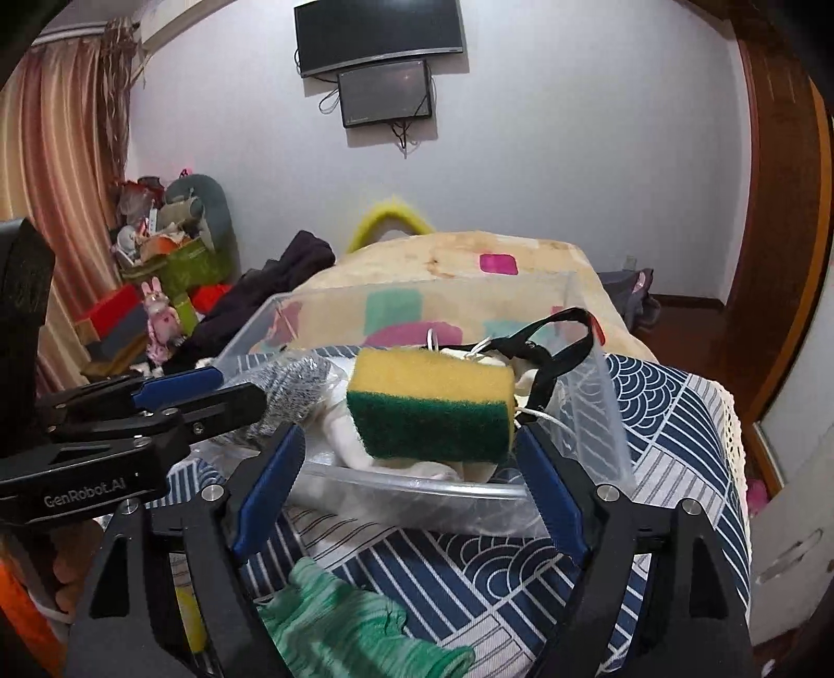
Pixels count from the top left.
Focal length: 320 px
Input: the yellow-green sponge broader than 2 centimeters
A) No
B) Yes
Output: B) Yes
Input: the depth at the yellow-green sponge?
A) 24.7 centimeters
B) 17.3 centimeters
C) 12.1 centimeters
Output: C) 12.1 centimeters
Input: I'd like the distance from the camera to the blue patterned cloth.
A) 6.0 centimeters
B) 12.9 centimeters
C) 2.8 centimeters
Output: B) 12.9 centimeters
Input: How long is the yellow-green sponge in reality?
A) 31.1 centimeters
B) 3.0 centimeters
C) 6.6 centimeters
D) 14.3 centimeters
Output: C) 6.6 centimeters
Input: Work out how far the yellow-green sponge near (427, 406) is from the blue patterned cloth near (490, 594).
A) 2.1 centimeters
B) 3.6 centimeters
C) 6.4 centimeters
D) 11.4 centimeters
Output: D) 11.4 centimeters
